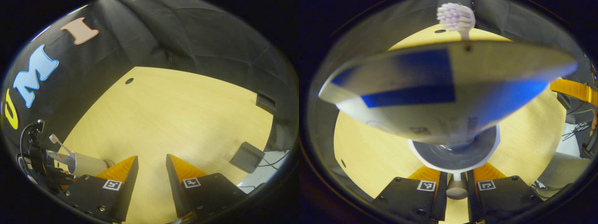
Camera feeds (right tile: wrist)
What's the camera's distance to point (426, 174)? 8.3 cm
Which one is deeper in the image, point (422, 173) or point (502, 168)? point (502, 168)
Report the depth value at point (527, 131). 17.6 cm
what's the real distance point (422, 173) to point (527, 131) 23.7 cm
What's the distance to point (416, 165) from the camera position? 22.3 cm
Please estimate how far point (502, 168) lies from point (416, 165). 22.1 cm
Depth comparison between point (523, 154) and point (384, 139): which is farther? point (384, 139)
